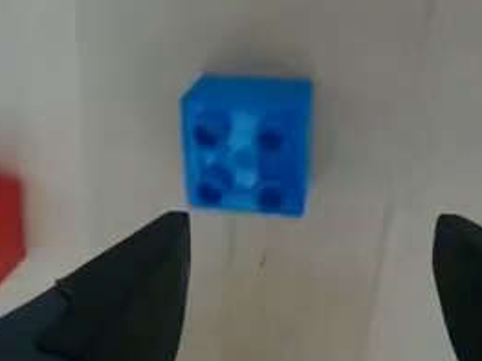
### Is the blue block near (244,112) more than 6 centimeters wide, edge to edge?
No.

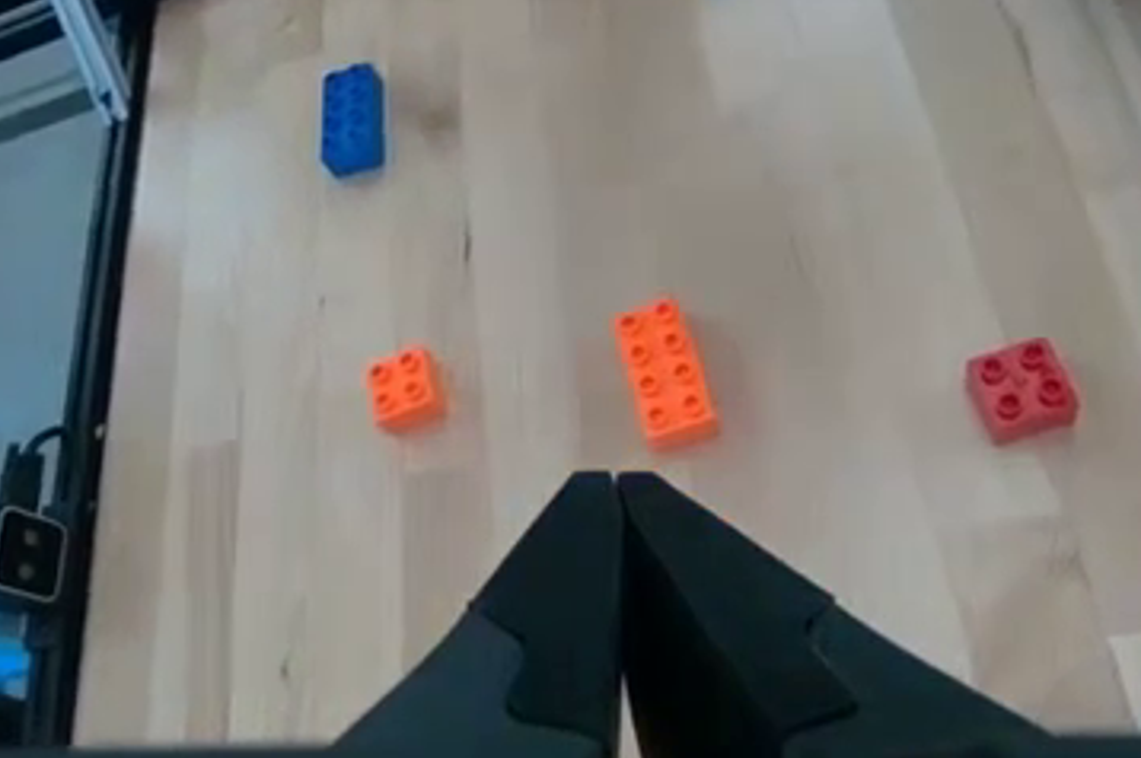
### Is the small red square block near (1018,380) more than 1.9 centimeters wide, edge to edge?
Yes.

